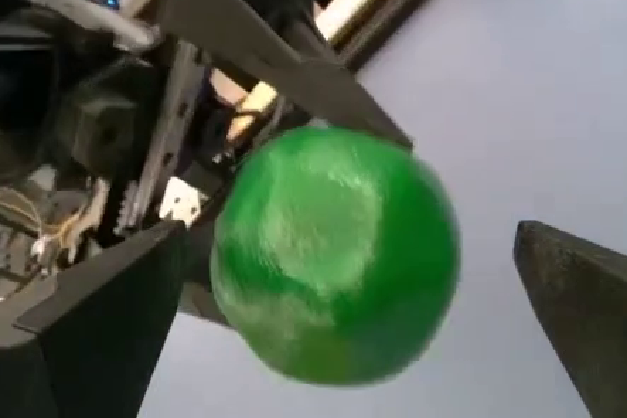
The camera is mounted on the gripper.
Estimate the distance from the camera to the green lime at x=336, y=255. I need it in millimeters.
94 millimetres
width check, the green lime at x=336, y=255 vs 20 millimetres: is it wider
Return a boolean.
true
